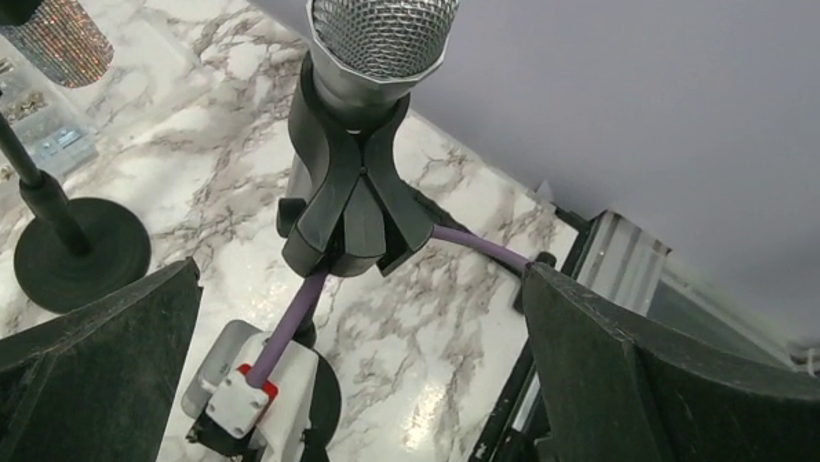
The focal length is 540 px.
<question>how far sideways is the silver-headed mic near x=383, y=4 from the tool tip
Reply in plain English.</question>
<answer>0.7 centimetres to the right, approximately.</answer>
<question>Forward gap along the tool axis between gripper tips and the silver-headed mic near x=383, y=4? Reply in plain English.</question>
<answer>Roughly 6.5 centimetres.</answer>
<question>Tell me whether the round-base stand near x=62, y=280 sits left of the fingers.</question>
<answer>Yes.</answer>
